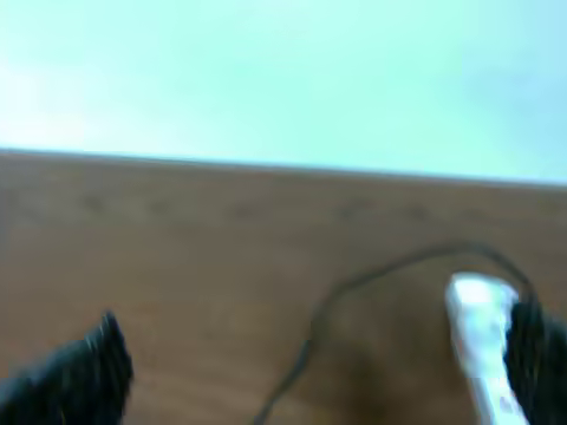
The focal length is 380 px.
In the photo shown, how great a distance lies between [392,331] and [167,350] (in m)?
0.209

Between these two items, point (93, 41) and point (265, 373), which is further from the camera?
point (93, 41)

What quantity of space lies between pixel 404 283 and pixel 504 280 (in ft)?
0.363

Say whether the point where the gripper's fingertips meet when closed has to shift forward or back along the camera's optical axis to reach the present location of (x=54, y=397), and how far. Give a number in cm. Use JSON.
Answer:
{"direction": "back", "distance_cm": 2.1}

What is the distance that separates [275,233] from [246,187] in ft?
0.330

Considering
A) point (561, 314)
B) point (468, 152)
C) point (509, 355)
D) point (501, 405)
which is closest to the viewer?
point (509, 355)

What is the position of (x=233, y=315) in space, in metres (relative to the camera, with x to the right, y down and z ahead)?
(-0.048, 0.101, 0.378)

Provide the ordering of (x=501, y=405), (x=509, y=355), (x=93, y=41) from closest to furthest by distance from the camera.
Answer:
(x=509, y=355)
(x=501, y=405)
(x=93, y=41)

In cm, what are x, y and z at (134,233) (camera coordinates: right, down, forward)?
(-17.7, 2.5, 46.7)

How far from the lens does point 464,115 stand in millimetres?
490

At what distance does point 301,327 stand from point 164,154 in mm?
348

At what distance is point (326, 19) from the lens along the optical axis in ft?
1.422

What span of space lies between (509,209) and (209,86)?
0.424 m

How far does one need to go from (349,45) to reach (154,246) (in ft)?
1.077

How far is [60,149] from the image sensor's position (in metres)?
0.592

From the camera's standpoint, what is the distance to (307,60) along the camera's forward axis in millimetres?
467

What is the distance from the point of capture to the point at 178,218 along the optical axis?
0.484 metres

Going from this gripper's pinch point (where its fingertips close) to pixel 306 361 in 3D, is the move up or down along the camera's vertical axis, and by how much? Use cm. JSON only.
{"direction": "down", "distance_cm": 9.8}

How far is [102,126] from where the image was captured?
559 millimetres

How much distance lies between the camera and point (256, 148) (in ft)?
1.820

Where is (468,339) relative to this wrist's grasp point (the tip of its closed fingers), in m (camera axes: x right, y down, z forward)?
(0.142, 0.067, 0.202)

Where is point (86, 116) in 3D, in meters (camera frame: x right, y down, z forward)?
(-0.274, -0.135, 0.550)

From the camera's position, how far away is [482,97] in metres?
0.471

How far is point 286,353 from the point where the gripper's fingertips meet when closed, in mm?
268

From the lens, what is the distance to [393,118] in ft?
1.650

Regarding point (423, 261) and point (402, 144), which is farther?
point (402, 144)

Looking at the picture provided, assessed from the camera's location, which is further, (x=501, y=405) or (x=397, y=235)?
(x=397, y=235)
